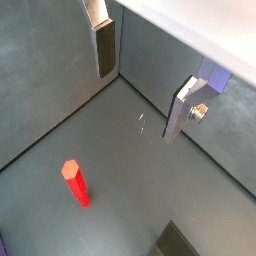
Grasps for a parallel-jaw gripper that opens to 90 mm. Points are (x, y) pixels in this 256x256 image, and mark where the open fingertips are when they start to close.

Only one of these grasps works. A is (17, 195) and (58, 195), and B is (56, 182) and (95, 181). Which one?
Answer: B

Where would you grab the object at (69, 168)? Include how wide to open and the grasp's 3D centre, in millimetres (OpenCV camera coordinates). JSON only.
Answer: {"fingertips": [[62, 193], [88, 171]], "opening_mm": 42, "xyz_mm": [-71, 58, 225]}

